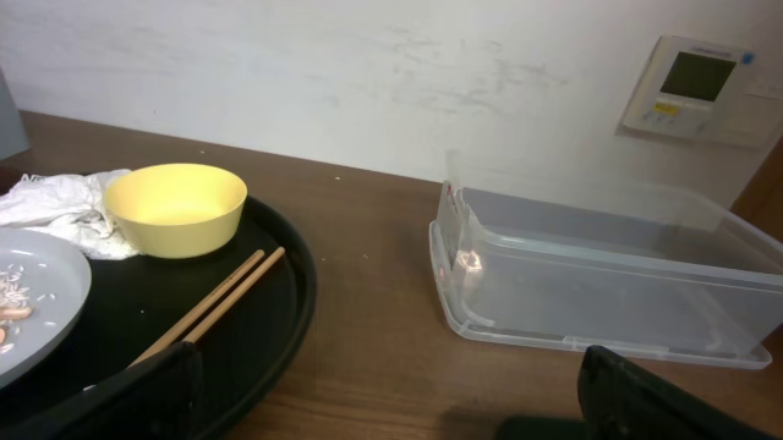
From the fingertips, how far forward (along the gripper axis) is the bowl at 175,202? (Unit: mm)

around 307 millimeters

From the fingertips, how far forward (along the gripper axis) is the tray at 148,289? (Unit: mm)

around 197 millimeters

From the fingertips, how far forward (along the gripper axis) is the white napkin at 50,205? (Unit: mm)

around 239 millimeters

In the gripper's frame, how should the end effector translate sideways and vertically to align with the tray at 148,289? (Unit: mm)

left: 197 millimeters and down: 116 millimeters

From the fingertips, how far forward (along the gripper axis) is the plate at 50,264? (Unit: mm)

around 199 millimeters

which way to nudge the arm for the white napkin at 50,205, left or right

left

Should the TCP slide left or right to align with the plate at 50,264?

left

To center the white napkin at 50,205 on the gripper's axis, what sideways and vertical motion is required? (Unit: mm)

left: 292 millimeters and down: 60 millimeters

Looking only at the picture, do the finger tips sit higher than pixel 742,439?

yes

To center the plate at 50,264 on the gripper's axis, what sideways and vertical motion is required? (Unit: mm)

left: 273 millimeters and down: 94 millimeters

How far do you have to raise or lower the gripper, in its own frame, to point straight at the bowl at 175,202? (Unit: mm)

down: 84 millimeters

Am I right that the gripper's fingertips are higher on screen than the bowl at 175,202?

no

